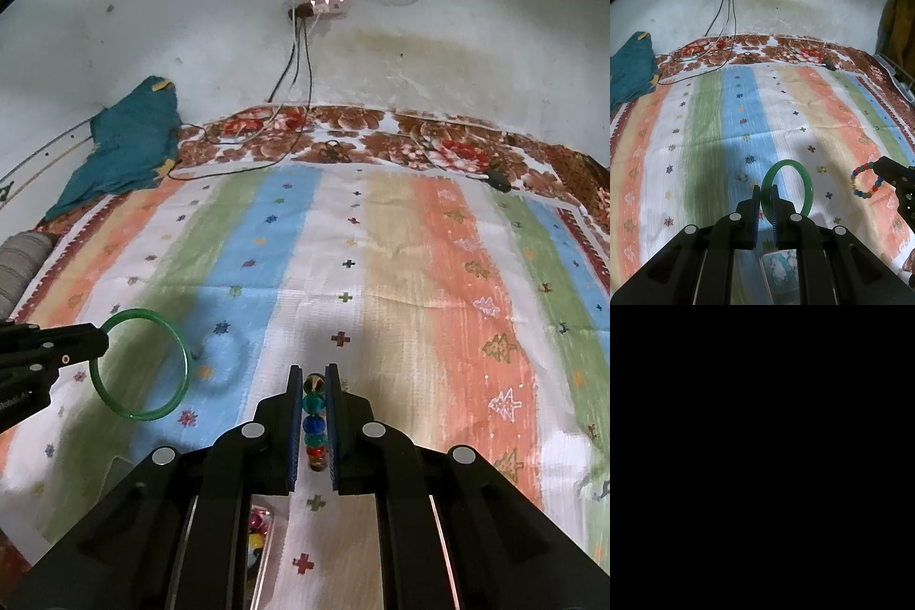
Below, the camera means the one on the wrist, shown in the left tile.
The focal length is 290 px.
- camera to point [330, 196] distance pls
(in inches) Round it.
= 20
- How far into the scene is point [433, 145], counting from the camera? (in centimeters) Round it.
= 63
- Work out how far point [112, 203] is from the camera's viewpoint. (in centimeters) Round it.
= 62
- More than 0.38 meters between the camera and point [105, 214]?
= yes
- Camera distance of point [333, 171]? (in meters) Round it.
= 0.59
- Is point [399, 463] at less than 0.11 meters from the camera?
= yes
